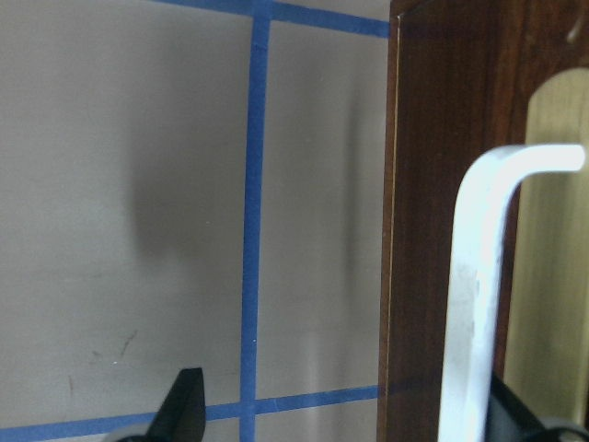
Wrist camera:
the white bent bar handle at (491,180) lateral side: right
